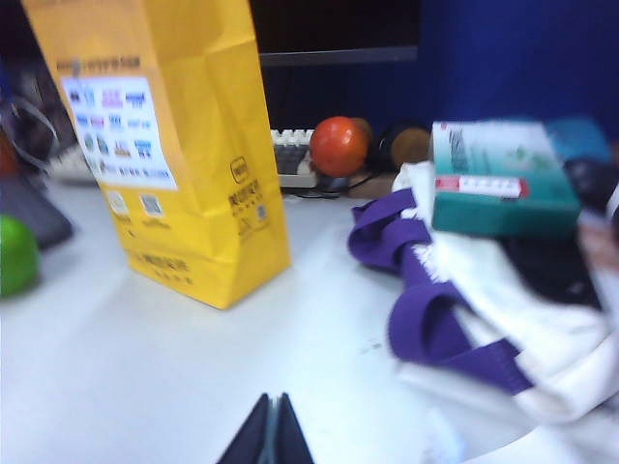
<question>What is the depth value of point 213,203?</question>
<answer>The depth is 35.2cm.</answer>
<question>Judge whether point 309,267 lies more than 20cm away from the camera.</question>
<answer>yes</answer>
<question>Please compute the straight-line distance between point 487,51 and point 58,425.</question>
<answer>That's roughly 65.0cm.</answer>
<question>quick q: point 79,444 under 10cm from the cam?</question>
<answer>no</answer>
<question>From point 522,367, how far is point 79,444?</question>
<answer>The distance is about 28.3cm.</answer>
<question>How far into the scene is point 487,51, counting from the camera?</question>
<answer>I'd estimate 62.0cm.</answer>
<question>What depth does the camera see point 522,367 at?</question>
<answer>26.6cm or so.</answer>
